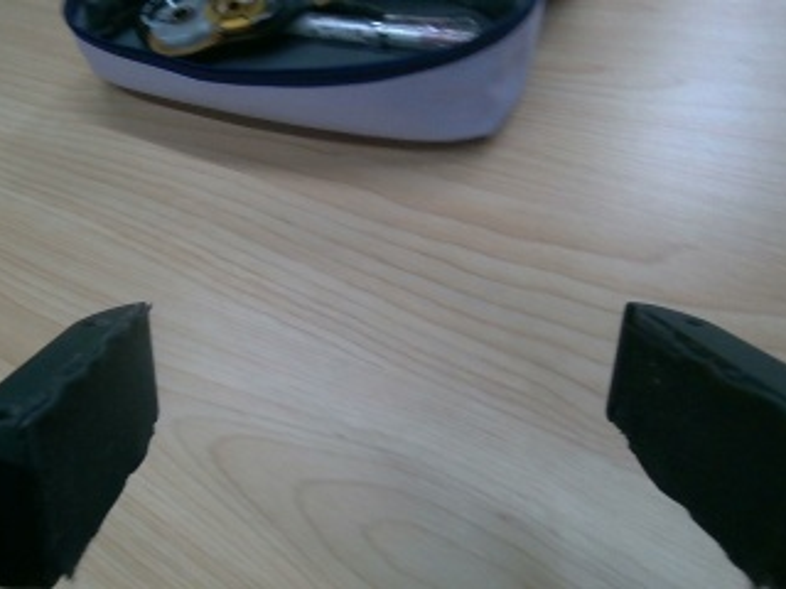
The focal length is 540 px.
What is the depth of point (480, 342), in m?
0.168
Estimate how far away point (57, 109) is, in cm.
28.1
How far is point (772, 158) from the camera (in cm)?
19.7
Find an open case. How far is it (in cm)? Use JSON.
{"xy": [332, 99], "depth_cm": 20.7}
